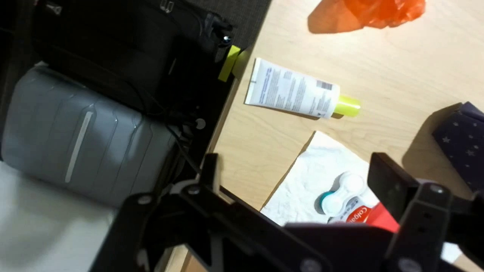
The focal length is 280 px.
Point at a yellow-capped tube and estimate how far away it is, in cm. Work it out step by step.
Pixel: (298, 88)
Edge pixels: (250, 80), (358, 109)
Span in the image = sqrt((358 - 250)^2 + (109 - 80)^2) = 112 px
Real span: about 12.7 cm
Distance = focal length * real span / span in the image = 280 * 12.7 / 112 = 31.8 cm
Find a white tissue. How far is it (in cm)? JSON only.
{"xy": [291, 189], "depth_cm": 35.3}
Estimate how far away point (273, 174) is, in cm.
35.0
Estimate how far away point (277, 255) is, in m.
0.072
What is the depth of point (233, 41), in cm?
105.7
